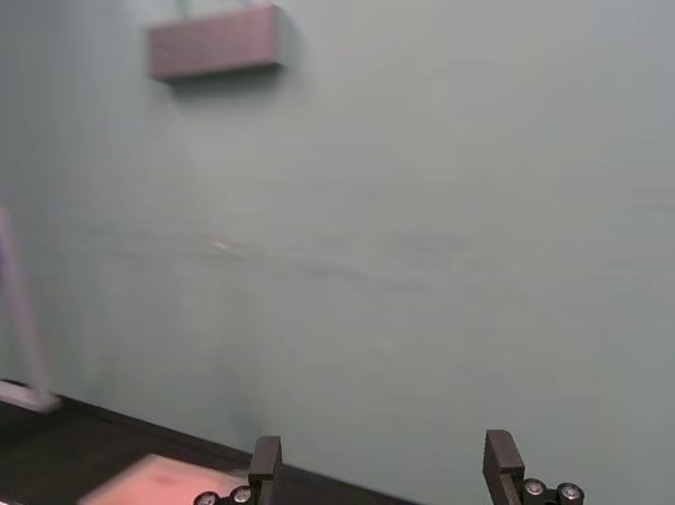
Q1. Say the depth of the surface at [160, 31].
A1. About 88.1 cm.

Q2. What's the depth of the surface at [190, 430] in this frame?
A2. The camera is 104.3 cm from the surface at [190, 430].

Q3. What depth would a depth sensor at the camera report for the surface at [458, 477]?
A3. The camera is 77.2 cm from the surface at [458, 477].

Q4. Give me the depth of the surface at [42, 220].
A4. 116.9 cm, roughly.

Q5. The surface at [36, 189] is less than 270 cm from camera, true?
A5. yes

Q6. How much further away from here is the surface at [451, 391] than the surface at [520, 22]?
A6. About 10.9 cm.

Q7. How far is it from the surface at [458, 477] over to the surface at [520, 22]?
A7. approx 65.8 cm

